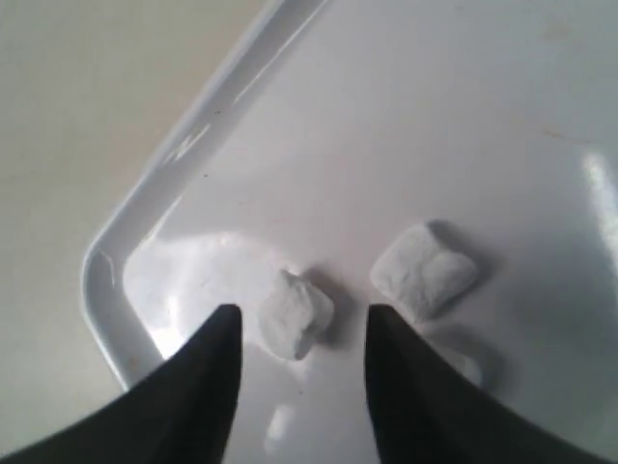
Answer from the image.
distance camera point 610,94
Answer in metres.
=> approx. 0.142 metres
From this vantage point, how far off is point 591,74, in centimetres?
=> approx. 14.4 centimetres
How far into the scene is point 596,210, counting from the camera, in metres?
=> approx. 0.140 metres
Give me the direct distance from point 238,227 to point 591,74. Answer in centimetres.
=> approx. 13.6 centimetres
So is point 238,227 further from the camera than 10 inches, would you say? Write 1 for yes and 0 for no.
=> 0
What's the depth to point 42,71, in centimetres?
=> approx. 28.2 centimetres
